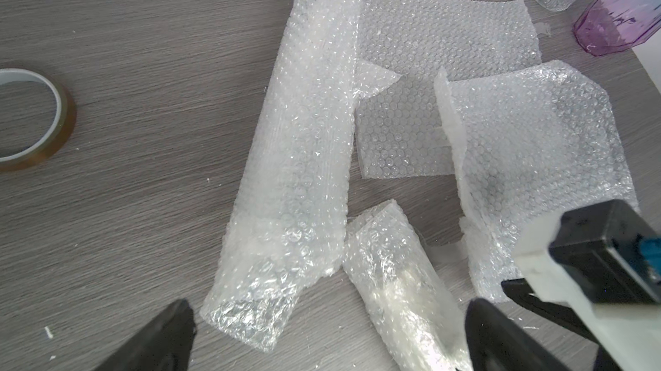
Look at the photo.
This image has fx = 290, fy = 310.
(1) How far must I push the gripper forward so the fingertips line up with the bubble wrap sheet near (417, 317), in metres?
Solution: Looks like 0.090 metres.
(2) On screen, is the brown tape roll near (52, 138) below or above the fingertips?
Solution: In the picture, the brown tape roll near (52, 138) is above the fingertips.
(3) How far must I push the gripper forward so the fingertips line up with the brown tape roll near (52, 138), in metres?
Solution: Looks like 0.170 metres.
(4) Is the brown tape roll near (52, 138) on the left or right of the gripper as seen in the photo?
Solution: That's left.
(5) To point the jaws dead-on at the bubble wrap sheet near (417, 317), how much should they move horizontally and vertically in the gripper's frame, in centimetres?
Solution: You'd move 7.5 centimetres to the right and 12.7 centimetres down.
